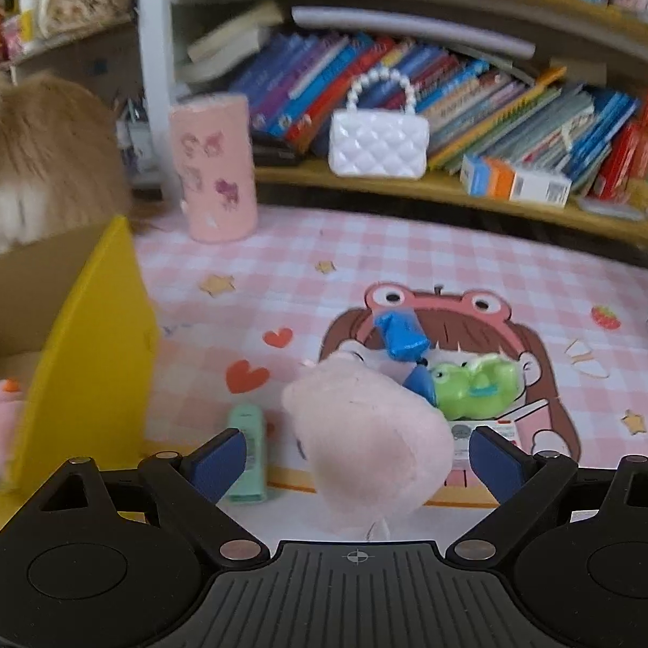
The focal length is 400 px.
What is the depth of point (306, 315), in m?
0.355
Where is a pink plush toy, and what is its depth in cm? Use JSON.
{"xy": [377, 446], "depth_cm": 18.2}
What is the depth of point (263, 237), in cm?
45.0
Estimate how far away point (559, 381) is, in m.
0.311
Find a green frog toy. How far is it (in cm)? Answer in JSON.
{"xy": [481, 388], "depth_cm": 25.4}
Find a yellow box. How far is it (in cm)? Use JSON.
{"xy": [46, 313], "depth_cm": 27.2}
